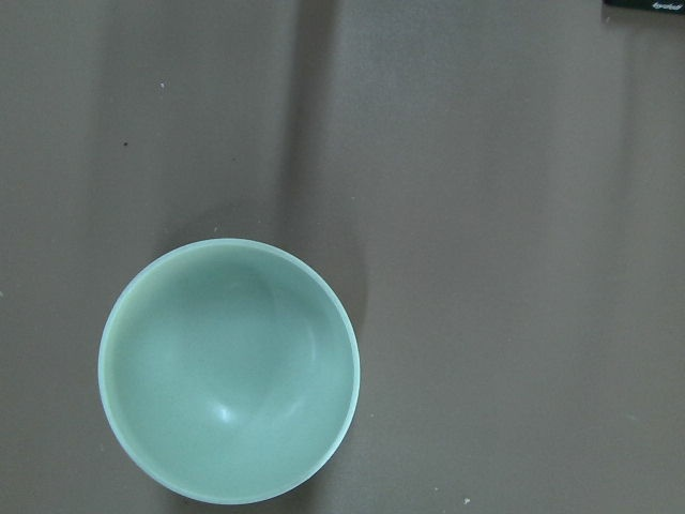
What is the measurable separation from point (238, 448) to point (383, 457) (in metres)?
0.09

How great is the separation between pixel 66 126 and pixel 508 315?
0.30m

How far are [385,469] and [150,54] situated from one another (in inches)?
11.71

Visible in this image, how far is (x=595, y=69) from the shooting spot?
296mm

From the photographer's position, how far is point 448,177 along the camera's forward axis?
30.1cm

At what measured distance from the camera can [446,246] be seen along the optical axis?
0.30m

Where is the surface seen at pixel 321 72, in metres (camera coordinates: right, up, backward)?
(-0.014, 0.113, -0.306)

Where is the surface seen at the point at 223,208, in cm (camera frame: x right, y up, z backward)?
(-7.6, 3.0, -31.0)

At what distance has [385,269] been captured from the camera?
30.4 centimetres

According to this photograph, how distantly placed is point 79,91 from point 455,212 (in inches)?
9.78

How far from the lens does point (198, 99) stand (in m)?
0.31

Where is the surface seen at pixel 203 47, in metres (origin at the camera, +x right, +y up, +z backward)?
(-0.088, 0.130, -0.310)

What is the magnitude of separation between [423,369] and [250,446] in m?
0.11

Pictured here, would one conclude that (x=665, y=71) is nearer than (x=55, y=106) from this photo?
Yes

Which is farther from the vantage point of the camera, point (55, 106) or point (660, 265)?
point (55, 106)

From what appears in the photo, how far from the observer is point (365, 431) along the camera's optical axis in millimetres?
304

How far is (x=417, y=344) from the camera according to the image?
0.993 ft

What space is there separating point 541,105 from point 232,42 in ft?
0.63

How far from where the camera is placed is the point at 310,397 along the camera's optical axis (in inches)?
11.72

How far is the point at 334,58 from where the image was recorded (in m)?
0.30
